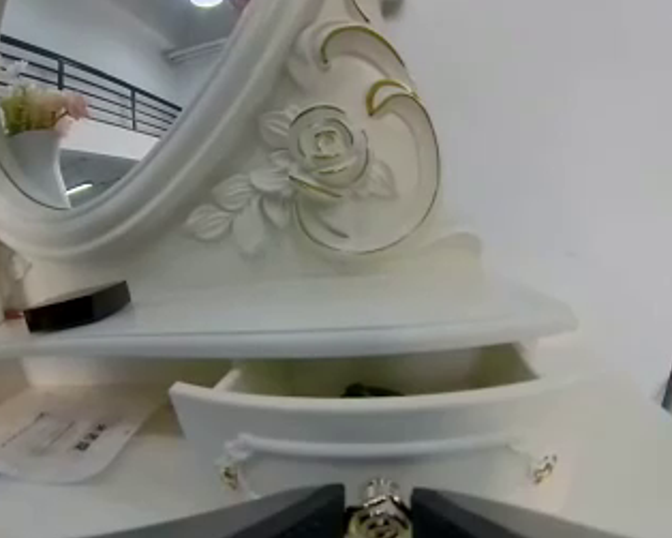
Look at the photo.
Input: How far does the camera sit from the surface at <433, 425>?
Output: 104 mm
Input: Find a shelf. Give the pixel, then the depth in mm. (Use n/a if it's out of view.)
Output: <356, 316>, 150 mm
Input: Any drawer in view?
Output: yes
